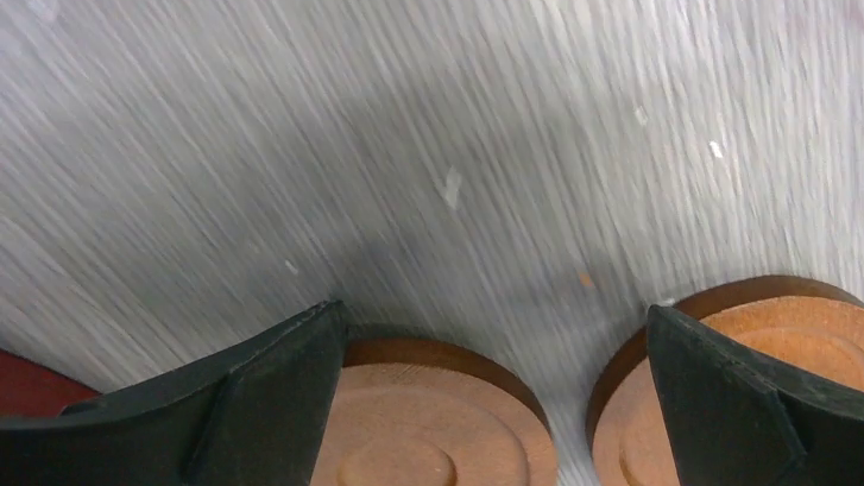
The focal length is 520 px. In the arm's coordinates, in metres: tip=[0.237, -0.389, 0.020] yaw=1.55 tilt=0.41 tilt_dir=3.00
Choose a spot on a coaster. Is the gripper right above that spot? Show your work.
Coaster: pixel (435, 462)
Where the gripper would land: (494, 306)
Gap right in the picture ≈ -0.021 m
Gap up in the picture ≈ -0.058 m
Picture right, in the arm's axes = (cos(yaw), sin(yaw)) = (cos(1.55), sin(1.55)) = (0.021, 1.000)
Picture up, in the arm's axes = (-sin(yaw), cos(yaw)) = (-1.000, 0.021)
Move = gap right × picture right + gap up × picture up = -0.021 × (0.021, 1.000) + (-0.058) × (-1.000, 0.021) = (0.058, -0.022) m
Target = tip + move = (0.237, -0.389) + (0.058, -0.022) = (0.295, -0.411) m
Distance to move = √(0.058² + (-0.022)²) = 0.062 m
Lined up (within 0.02 m)? 0.062 ≥ 0.02, so no
